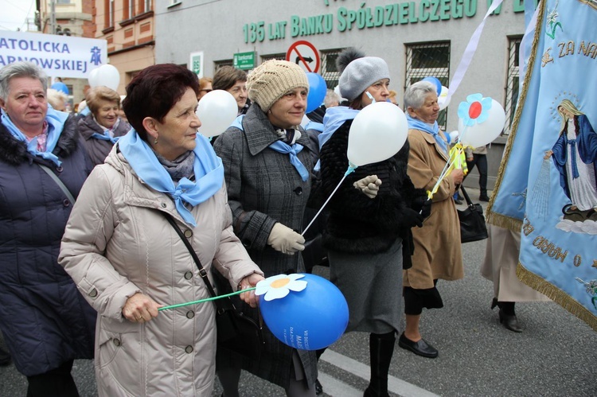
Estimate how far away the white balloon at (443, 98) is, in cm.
564.3
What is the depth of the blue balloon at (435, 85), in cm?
579.3
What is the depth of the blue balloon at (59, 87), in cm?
860.9
